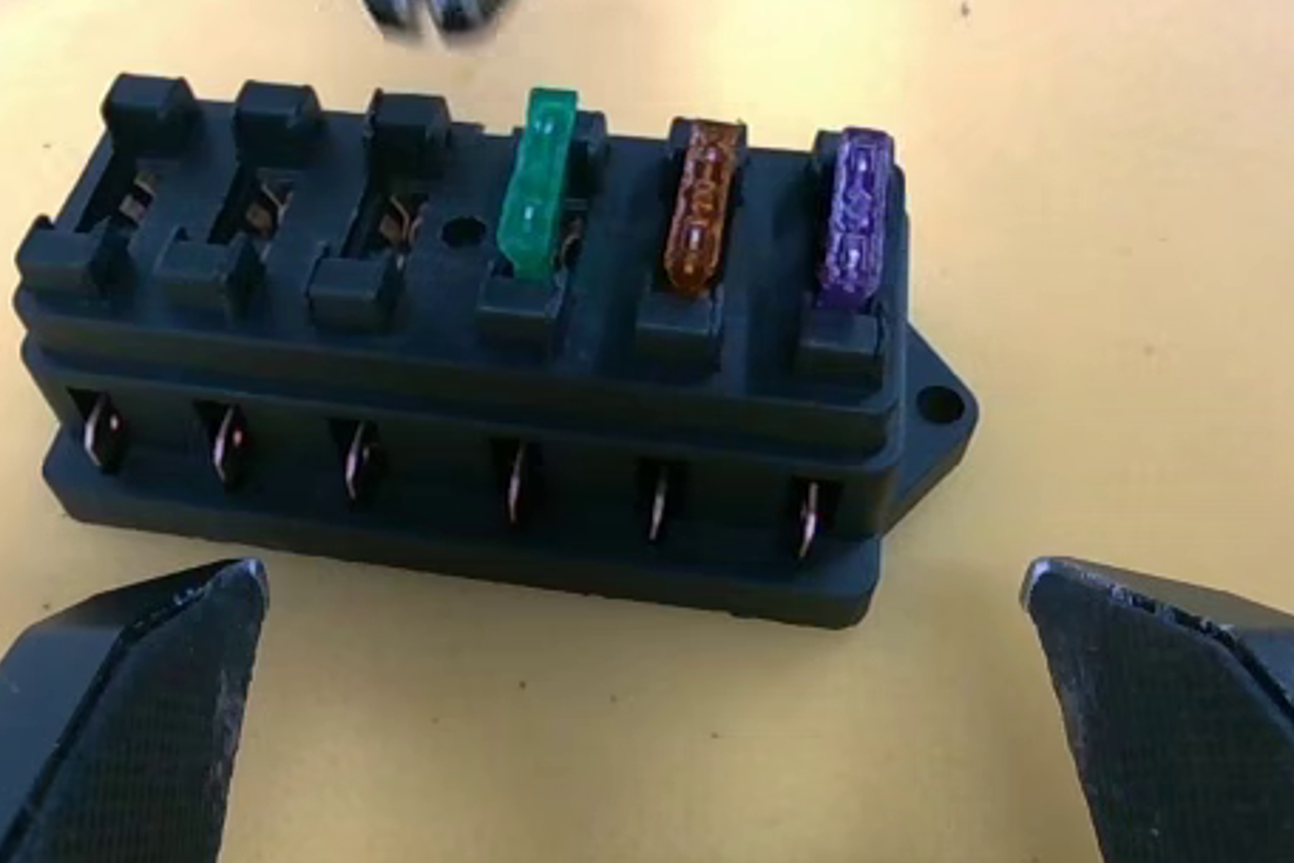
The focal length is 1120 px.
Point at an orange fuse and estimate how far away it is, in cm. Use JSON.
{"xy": [699, 202], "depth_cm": 10.7}
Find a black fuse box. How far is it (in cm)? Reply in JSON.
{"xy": [486, 367], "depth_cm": 10.6}
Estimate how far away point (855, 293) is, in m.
0.100
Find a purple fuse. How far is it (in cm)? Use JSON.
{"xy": [852, 208], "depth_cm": 10.4}
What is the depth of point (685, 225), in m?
0.106
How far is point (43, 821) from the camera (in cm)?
6.1
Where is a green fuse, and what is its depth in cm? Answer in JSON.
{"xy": [543, 180], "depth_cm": 10.8}
